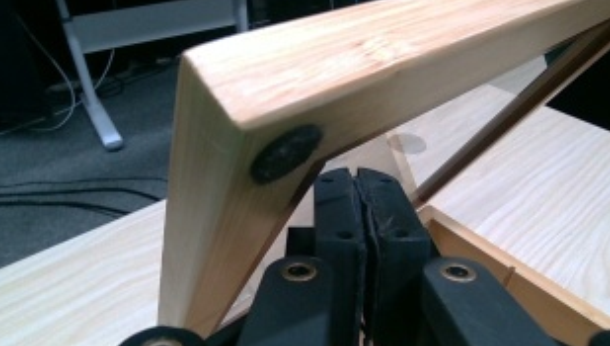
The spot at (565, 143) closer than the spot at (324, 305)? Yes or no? no
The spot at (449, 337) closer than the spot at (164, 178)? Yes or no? yes
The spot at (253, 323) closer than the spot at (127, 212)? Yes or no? yes
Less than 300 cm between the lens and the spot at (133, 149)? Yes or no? yes
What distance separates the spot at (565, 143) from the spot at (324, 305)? 59.1 cm
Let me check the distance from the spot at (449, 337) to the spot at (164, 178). 155.1 cm
